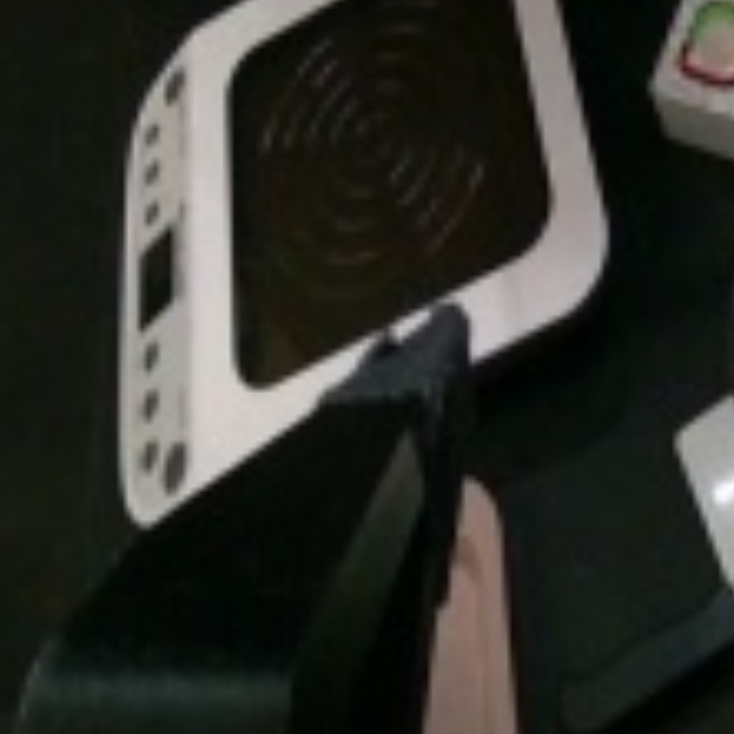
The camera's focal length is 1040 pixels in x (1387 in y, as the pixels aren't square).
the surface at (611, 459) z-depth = 0.294 metres
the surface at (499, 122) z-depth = 0.321 metres
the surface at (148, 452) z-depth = 0.354 metres
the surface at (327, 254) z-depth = 0.337 metres
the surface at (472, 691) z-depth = 0.288 metres
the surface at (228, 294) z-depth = 0.350 metres
